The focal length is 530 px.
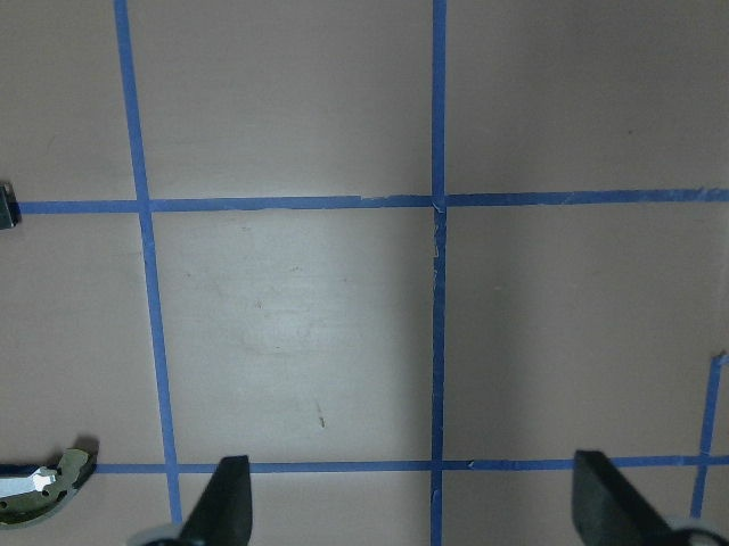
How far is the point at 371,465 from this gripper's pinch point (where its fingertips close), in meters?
0.341

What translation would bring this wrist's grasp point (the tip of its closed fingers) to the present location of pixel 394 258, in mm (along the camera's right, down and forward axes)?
(10, -71, 279)

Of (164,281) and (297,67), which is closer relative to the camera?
(297,67)

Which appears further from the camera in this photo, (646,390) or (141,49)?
(646,390)

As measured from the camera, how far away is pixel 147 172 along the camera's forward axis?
0.425 m

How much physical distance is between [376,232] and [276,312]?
0.109 meters

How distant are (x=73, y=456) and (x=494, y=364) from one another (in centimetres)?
37.7

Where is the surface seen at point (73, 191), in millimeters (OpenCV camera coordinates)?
(-239, -68, 428)

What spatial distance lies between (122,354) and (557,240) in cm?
38.3

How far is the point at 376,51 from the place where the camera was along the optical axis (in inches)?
15.89

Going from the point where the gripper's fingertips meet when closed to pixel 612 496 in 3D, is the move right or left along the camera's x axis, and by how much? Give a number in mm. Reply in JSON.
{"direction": "right", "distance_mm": 44}

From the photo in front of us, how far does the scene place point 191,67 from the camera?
0.407 metres

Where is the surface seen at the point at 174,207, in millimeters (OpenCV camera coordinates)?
(-157, -55, 431)

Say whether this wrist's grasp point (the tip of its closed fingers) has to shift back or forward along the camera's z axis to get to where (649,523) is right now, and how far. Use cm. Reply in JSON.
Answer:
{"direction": "back", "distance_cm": 5.1}

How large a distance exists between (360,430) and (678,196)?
0.331m

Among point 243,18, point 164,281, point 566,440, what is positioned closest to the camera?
point 243,18

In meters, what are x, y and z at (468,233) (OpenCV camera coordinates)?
(0.083, -0.034, 0.434)

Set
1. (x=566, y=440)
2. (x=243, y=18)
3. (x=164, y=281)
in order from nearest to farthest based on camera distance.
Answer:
(x=243, y=18)
(x=164, y=281)
(x=566, y=440)

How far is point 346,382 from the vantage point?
0.463 m

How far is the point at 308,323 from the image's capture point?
0.452 metres

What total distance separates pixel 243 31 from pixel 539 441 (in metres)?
0.424

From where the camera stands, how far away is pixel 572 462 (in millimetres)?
479

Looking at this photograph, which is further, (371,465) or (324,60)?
(371,465)

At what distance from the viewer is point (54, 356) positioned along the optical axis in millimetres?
460

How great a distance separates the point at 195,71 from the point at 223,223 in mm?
119

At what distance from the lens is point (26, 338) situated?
1.497 feet

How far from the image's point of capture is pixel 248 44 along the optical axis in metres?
0.403
